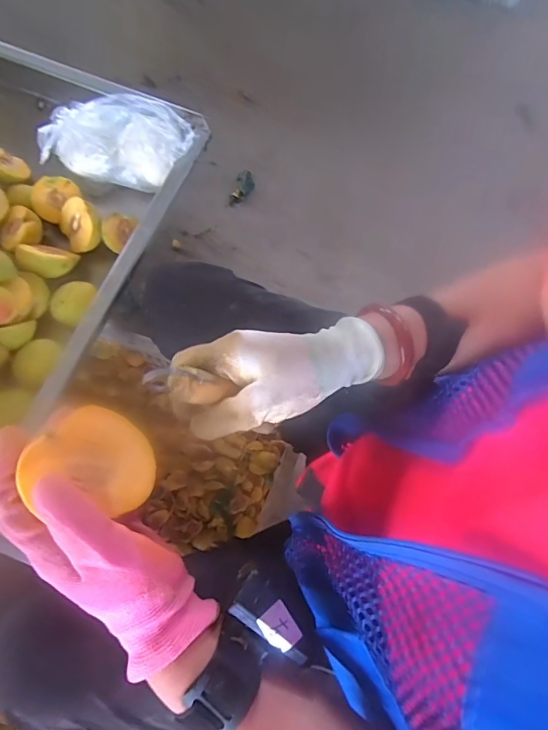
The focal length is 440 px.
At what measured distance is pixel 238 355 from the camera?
30.0 centimetres

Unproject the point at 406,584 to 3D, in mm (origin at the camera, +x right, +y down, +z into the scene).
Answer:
(74, 123, 245)

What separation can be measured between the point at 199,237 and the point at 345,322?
0.79 meters

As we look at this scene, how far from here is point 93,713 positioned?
0.35 metres

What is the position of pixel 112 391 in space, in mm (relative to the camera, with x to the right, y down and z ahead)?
(-268, 43, 723)

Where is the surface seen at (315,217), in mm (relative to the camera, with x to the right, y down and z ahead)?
(100, -359, 1060)

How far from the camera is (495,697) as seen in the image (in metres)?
0.18

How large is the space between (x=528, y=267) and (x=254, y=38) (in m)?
1.43

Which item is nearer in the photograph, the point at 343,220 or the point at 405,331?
the point at 405,331

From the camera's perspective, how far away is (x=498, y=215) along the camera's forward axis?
179.2 cm

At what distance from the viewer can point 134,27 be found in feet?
4.20

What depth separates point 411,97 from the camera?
5.053 ft

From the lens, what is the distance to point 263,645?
286 mm

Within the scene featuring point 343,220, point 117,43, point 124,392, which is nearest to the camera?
point 124,392

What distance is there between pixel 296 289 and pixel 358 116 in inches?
36.92

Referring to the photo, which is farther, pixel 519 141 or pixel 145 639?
pixel 519 141

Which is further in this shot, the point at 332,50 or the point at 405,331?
the point at 332,50

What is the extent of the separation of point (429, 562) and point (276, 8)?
1648 mm

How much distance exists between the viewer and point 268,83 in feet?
4.85

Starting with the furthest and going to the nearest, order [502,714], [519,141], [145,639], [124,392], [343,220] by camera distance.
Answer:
[519,141] > [343,220] > [124,392] > [145,639] > [502,714]

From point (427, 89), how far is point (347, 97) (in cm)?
27.5

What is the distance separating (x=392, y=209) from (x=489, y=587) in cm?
101.4

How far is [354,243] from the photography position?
1.07 m
